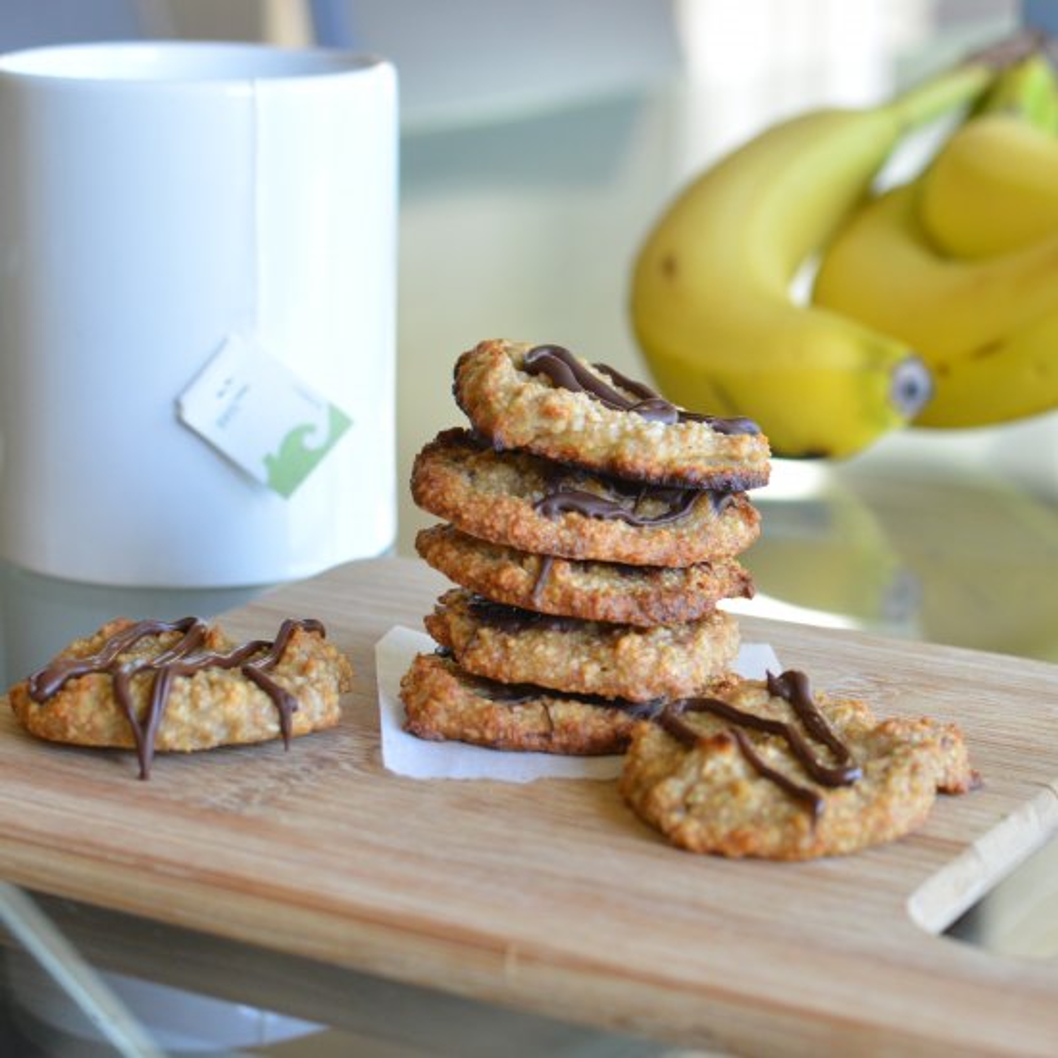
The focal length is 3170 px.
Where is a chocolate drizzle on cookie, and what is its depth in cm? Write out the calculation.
Location: (172, 672)
Endpoints: (29, 683), (322, 633)
Span in pixels = √((322 - 29)² + (683 - 633)²) = 297 px
True span ≈ 5.5 cm
Distance from the camera = focal length · true span / span in pixels = 3170 · 5.5 / 297 = 58.7 cm
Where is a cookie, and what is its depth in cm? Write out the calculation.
Location: (789, 776)
Endpoints: (624, 772), (970, 772)
Span in pixels = 970 - 624 = 346 px
True span ≈ 6.1 cm
Distance from the camera = focal length · true span / span in pixels = 3170 · 6.1 / 346 = 55.9 cm
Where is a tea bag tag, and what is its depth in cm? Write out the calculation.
Location: (262, 414)
Endpoints: (201, 372), (324, 458)
Span in pixels = √((324 - 201)² + (458 - 372)²) = 150 px
True span ≈ 3.3 cm
Distance from the camera = focal length · true span / span in pixels = 3170 · 3.3 / 150 = 69.7 cm
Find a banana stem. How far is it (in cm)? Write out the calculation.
Location: (941, 95)
Endpoints: (895, 116), (993, 70)
Span in pixels = √((993 - 895)² + (116 - 70)²) = 108 px
True span ≈ 3.2 cm
Distance from the camera = focal length · true span / span in pixels = 3170 · 3.2 / 108 = 93.9 cm
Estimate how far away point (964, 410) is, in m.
0.815
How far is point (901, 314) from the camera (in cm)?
82.3
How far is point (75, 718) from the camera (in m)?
0.579
